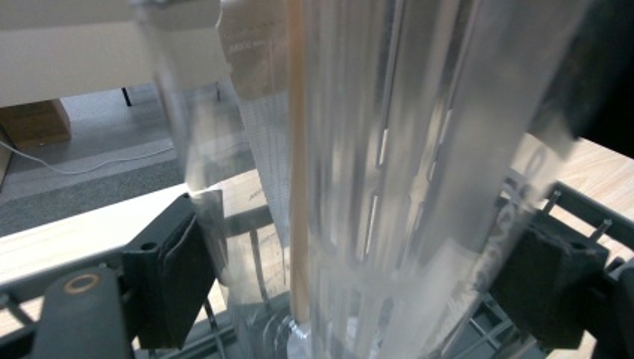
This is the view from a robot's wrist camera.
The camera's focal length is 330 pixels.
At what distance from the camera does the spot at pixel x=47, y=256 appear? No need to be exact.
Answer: 24 cm
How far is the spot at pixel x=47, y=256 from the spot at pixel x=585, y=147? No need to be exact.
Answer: 52 cm
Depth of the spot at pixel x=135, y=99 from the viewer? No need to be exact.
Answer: 184 cm
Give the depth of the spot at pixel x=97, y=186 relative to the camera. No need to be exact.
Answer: 125 cm
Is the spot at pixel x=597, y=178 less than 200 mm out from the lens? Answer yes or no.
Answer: no
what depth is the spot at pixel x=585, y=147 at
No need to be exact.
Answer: 36 cm
